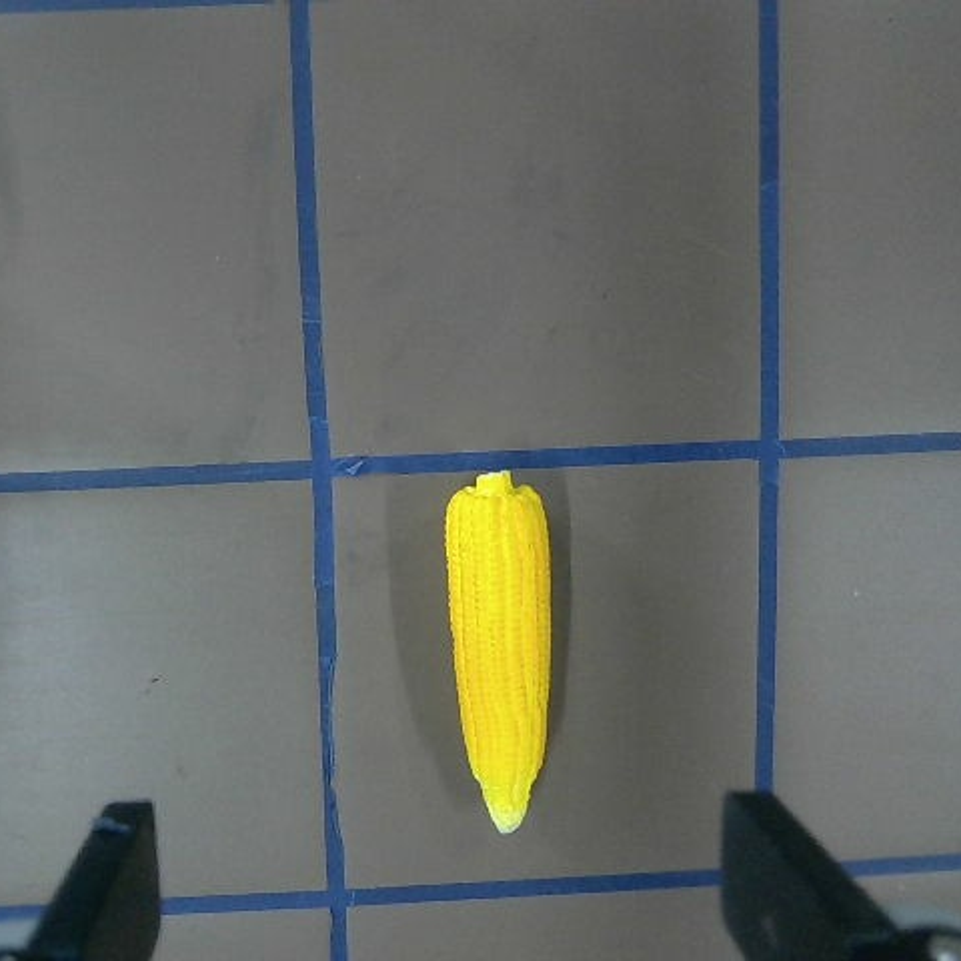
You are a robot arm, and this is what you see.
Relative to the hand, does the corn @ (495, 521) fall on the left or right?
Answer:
right
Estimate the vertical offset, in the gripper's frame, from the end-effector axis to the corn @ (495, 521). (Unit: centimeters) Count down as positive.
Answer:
-1.0
